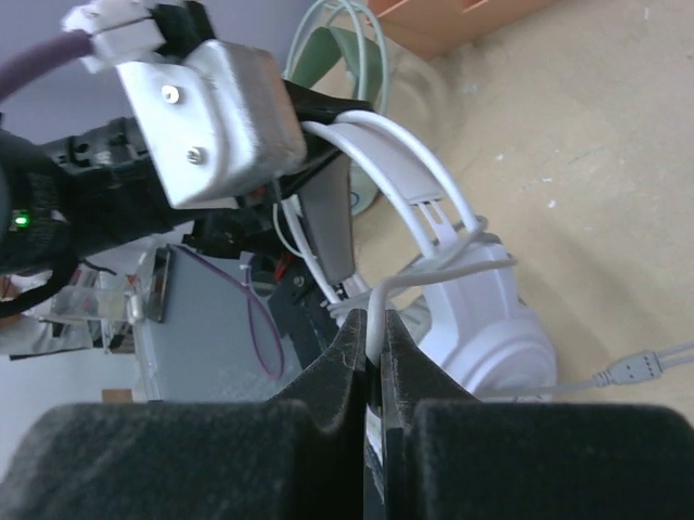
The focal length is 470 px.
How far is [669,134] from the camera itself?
31.8 centimetres

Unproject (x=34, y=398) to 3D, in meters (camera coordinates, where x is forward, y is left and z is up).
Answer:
(2.381, 1.526, -0.678)

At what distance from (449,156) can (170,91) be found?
362mm

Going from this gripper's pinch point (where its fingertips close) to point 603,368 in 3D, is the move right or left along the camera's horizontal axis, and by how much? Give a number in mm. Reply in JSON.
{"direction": "right", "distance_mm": 179}

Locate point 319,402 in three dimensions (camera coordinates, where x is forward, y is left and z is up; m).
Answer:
(0.077, 0.004, -0.023)

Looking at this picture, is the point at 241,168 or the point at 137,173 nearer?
the point at 241,168

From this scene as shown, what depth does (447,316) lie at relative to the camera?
0.738 feet

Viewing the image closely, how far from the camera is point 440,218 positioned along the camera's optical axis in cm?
22.0

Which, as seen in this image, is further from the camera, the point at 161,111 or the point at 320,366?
the point at 161,111

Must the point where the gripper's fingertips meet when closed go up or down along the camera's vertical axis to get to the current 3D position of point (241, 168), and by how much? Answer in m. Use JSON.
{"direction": "up", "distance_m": 0.046}

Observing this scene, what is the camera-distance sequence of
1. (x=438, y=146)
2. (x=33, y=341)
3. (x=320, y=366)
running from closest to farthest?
(x=320, y=366), (x=438, y=146), (x=33, y=341)

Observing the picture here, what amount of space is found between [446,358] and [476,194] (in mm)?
251

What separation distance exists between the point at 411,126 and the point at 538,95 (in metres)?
0.150

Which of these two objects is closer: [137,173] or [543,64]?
[137,173]

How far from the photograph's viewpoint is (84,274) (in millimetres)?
1171

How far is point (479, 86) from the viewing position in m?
0.453

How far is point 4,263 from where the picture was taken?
0.164m

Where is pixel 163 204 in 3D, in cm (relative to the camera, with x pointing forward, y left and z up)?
(23.1, 8.7, 2.6)

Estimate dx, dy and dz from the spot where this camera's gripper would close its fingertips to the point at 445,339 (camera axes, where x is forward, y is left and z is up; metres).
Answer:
(0.079, -0.039, -0.021)

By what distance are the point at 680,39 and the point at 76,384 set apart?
2.872 meters

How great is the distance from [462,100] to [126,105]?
550 millimetres

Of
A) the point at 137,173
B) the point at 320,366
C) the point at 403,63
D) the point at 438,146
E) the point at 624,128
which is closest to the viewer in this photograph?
the point at 320,366

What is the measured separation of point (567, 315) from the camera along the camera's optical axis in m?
0.356

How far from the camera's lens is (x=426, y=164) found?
9.03 inches

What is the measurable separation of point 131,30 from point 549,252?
0.334m

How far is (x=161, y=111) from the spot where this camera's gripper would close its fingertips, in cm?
9.3

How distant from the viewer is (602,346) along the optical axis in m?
0.333
